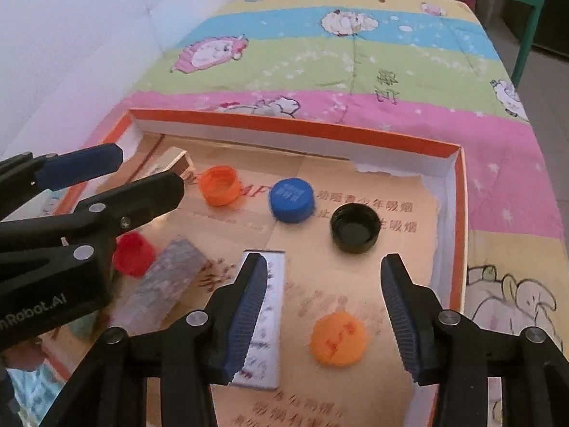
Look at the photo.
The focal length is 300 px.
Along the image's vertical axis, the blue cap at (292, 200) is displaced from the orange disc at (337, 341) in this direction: up.
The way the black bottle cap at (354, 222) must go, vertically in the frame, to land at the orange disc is down.
